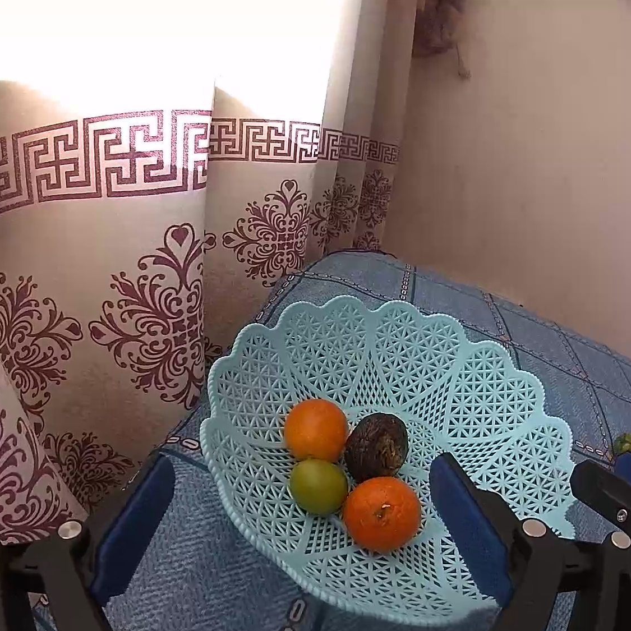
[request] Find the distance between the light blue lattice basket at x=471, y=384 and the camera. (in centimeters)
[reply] 23.3 centimeters
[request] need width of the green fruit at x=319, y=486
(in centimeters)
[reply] 3.0 centimeters
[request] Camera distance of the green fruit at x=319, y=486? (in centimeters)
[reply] 15.9 centimeters
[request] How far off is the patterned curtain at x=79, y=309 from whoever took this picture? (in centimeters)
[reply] 20.1 centimeters
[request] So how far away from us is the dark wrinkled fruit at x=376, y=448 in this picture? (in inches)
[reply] 7.0 inches
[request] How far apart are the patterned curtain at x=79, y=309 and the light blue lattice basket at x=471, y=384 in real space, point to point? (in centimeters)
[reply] 28.4 centimeters
